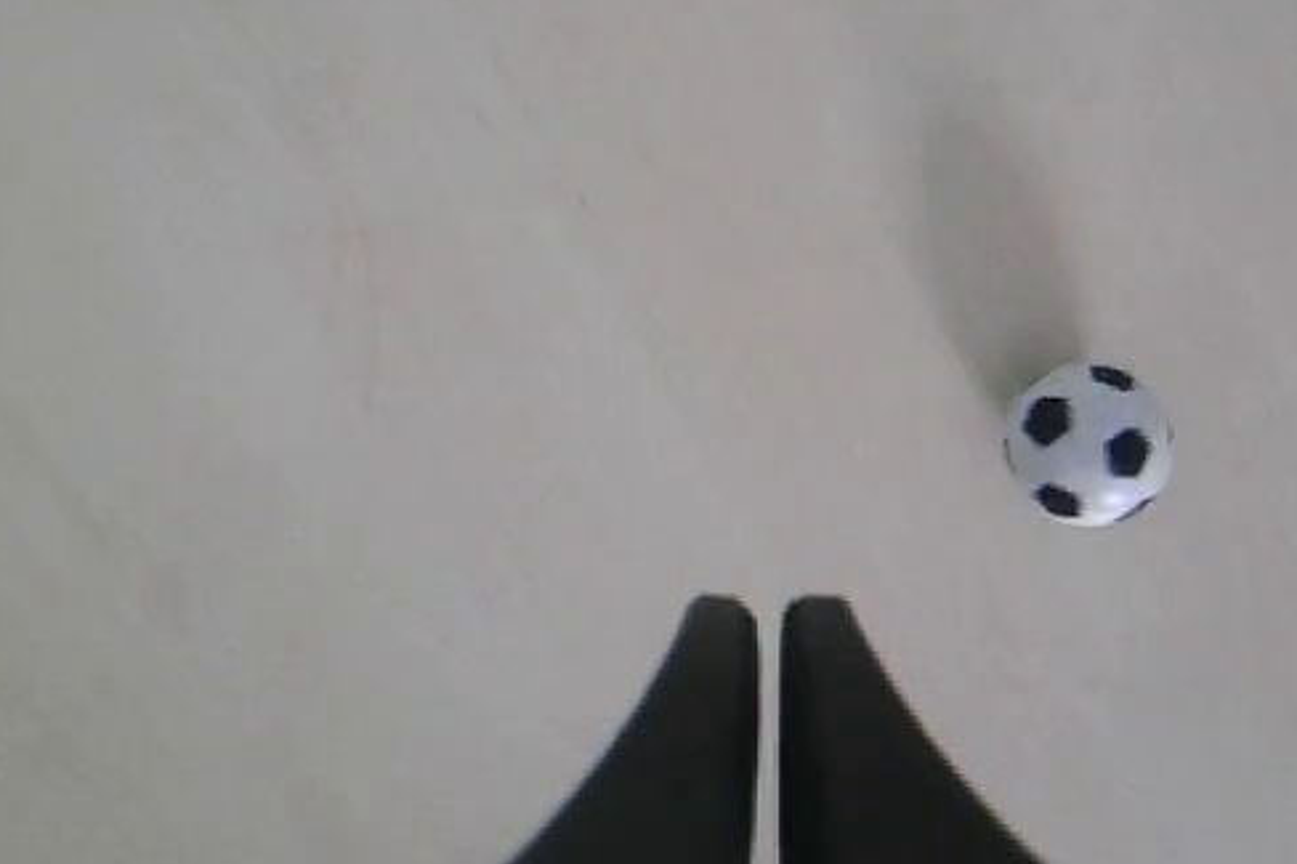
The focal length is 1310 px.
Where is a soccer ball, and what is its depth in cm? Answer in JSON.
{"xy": [1088, 442], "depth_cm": 28.3}
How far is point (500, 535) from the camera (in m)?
0.279
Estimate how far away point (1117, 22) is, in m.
0.288
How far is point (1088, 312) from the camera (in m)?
0.296
